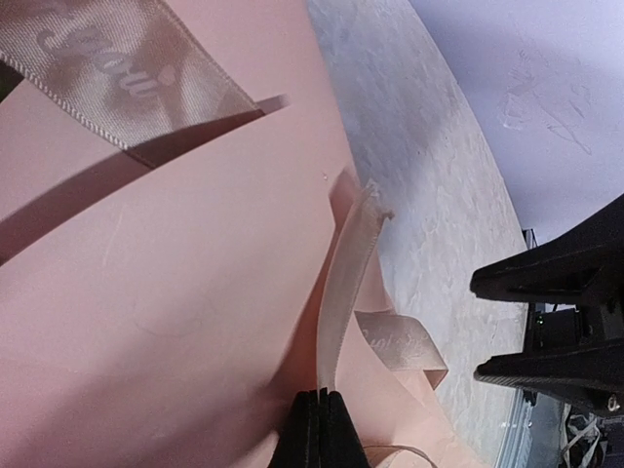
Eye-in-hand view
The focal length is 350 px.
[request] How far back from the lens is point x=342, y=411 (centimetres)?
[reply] 7.9 centimetres
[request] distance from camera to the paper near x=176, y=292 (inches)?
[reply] 2.8 inches
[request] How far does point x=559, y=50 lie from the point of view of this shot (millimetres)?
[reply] 359 millimetres
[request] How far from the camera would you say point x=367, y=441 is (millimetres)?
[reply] 106 millimetres
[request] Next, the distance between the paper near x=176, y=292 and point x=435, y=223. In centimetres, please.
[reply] 20.5 centimetres
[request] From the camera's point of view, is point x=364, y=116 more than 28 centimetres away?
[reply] no
